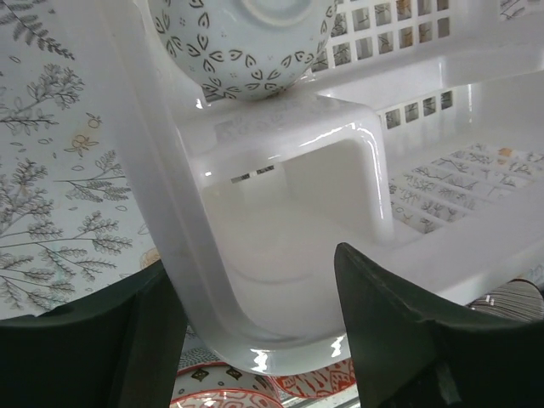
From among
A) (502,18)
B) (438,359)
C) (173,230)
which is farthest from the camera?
(502,18)

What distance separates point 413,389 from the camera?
0.234ft

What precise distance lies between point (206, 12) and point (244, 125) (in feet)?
0.203

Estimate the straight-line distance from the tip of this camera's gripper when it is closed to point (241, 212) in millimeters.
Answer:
96

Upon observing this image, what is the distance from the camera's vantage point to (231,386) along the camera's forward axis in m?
0.206

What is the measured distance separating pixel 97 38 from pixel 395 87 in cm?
20.7

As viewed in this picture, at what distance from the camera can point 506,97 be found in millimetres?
274

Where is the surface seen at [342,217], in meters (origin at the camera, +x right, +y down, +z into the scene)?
(0.040, 0.004, 0.195)

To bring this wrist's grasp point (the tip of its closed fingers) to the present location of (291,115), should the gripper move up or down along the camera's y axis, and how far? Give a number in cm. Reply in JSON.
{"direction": "up", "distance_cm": 6.6}

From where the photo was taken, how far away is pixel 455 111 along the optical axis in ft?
0.977

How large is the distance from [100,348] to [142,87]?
0.205 ft

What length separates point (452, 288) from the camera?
0.489ft

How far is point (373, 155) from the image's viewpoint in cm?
16.3

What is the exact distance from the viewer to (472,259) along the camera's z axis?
0.528 ft

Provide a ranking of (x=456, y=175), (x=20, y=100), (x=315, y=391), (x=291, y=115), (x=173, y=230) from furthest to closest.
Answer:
(x=315, y=391), (x=456, y=175), (x=20, y=100), (x=291, y=115), (x=173, y=230)

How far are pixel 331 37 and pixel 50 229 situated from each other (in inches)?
9.20

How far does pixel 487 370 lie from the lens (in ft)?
0.167

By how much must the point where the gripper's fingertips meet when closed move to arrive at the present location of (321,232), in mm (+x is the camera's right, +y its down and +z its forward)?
(32, -5, 47)

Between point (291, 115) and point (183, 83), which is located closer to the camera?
point (291, 115)

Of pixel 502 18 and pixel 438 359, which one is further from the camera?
pixel 502 18

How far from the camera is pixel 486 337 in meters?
0.046

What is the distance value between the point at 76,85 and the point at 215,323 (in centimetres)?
17.7

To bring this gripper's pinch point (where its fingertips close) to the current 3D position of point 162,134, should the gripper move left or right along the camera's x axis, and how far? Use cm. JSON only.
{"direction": "left", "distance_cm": 2.6}

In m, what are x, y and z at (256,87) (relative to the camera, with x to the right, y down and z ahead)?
(-0.011, -0.074, 0.201)

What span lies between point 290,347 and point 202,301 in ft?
0.131

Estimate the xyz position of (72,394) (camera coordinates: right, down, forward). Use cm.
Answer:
(-3.8, 3.5, 6.1)
